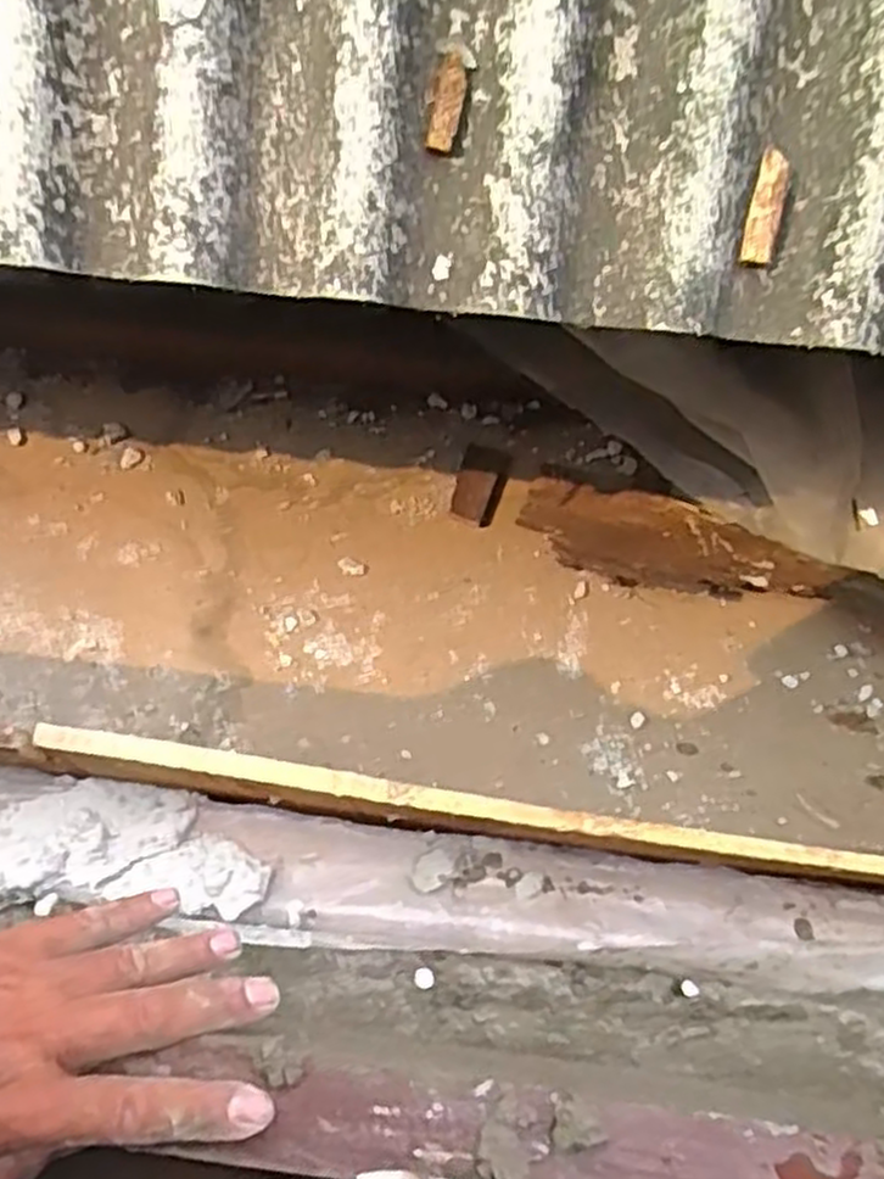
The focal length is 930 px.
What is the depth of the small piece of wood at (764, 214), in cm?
40.7
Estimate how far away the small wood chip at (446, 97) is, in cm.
40.4
